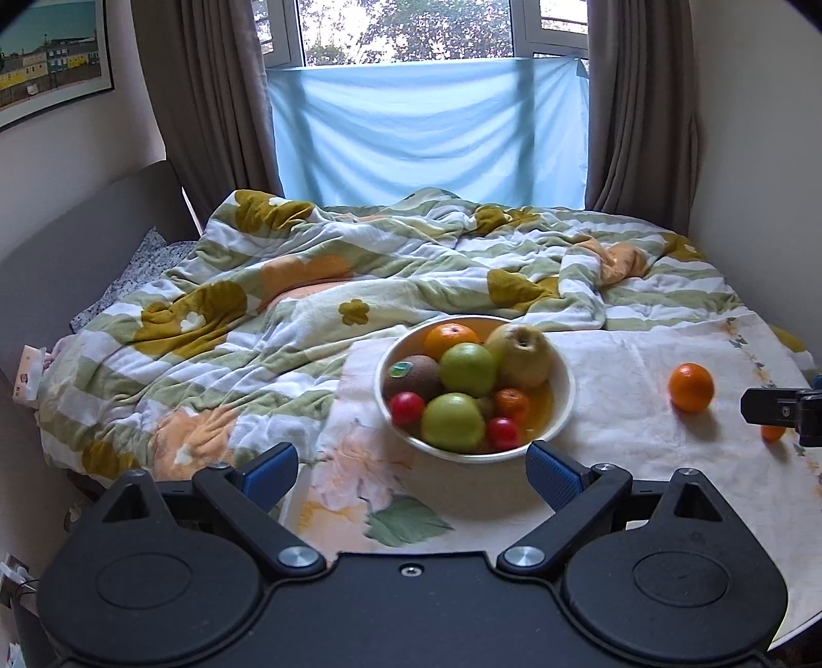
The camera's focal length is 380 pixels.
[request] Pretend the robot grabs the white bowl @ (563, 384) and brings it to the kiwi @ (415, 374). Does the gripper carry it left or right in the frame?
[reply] Left.
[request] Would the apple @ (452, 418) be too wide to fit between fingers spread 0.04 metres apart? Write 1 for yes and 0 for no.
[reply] 1
